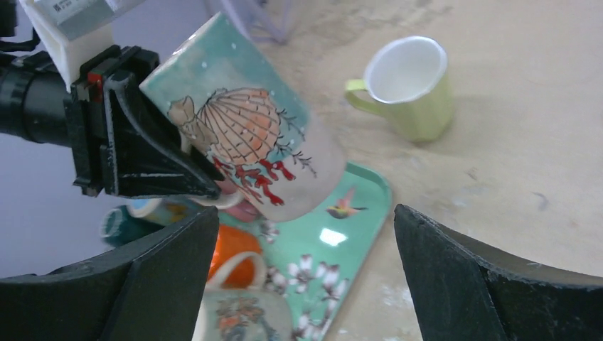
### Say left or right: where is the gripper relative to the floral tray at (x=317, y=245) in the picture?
left

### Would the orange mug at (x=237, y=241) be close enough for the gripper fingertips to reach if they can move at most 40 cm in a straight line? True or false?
true

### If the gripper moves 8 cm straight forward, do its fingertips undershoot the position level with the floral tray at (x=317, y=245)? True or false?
true

